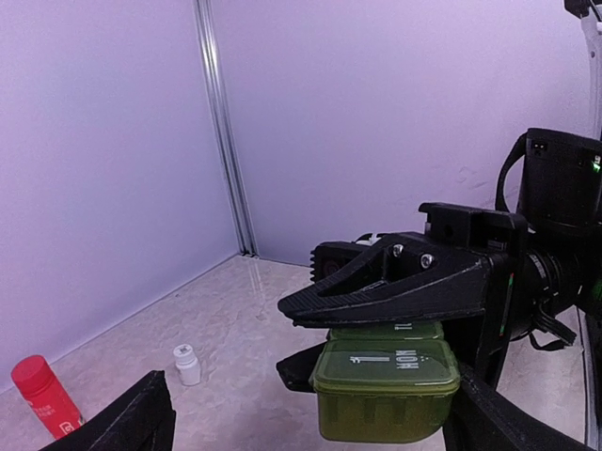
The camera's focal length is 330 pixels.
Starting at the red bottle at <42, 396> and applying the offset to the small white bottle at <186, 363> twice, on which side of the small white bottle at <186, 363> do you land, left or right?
Right.
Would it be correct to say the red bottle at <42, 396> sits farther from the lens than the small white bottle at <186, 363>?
No.
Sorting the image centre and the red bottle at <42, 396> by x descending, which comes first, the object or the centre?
The centre.
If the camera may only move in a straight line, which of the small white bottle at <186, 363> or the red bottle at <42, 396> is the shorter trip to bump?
The red bottle.
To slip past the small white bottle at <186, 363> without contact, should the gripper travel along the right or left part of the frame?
Right.
